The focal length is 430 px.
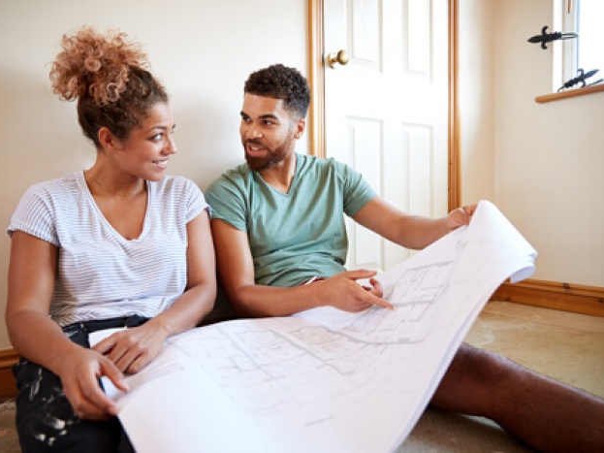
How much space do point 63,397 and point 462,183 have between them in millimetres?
1732

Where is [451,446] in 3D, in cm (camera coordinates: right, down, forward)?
(27, 39, 78)

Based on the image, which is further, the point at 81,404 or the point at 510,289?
the point at 510,289

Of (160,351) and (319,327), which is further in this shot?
(319,327)

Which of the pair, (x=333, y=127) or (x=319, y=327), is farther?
(x=333, y=127)

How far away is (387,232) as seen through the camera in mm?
1214

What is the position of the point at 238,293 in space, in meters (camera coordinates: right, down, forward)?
(-0.14, 0.15, 0.96)

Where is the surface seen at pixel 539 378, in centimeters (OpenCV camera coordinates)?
(39, 25, 72)

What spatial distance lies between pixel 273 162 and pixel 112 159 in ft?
1.36

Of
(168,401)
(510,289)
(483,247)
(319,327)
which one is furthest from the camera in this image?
(510,289)

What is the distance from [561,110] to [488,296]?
5.32ft

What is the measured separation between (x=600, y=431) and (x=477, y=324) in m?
1.03

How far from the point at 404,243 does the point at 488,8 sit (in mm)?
1438

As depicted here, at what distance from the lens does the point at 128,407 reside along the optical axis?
0.52 meters

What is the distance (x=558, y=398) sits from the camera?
0.68m

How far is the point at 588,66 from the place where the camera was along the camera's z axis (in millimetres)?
1806

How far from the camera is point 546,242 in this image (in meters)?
1.88

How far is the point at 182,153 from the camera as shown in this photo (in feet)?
3.92

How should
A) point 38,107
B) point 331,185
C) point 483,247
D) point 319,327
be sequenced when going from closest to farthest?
point 483,247, point 319,327, point 38,107, point 331,185

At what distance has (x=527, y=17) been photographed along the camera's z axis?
6.26 ft

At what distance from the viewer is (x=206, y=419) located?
1.66ft

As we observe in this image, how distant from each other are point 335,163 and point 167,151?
53 cm

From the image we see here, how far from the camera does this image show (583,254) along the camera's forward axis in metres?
1.76
